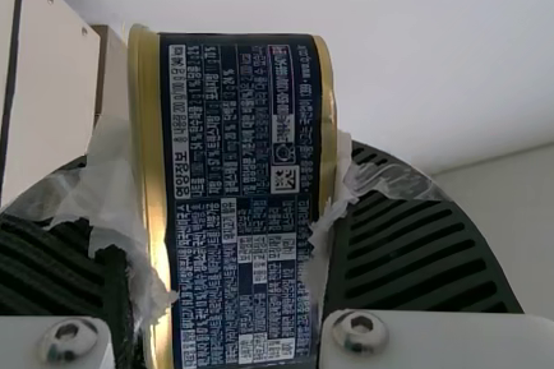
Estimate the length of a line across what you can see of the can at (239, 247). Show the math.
Physical size ~ 7.8 cm
Edge pixels: (228, 35), (246, 365)
Apparent size = sqrt((246 - 228)**2 + (365 - 35)**2) = 330 px
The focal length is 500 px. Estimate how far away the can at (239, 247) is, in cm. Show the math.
Depth = focal length * physical size / apparent size = 500 * 7.8 / 330 = 11.8 cm
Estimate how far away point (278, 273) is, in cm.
11.5
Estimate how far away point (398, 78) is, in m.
1.07
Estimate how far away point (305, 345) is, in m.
0.12
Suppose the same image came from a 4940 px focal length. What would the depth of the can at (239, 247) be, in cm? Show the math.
Depth = focal length * physical size / apparent size = 4940 * 7.8 / 330 = 116.8 cm
